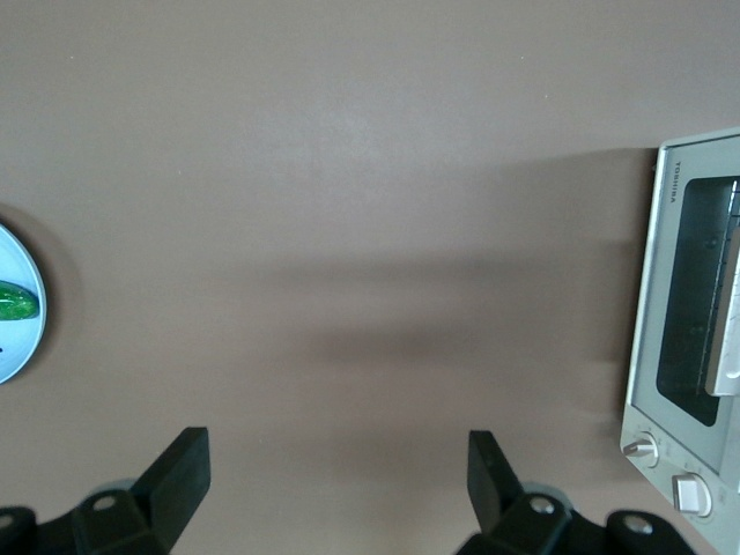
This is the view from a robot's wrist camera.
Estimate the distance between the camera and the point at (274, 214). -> Approximately 512 mm.
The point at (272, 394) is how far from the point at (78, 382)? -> Approximately 240 mm.
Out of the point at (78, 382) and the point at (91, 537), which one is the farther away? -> The point at (78, 382).
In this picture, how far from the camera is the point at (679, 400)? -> Approximately 442 mm.
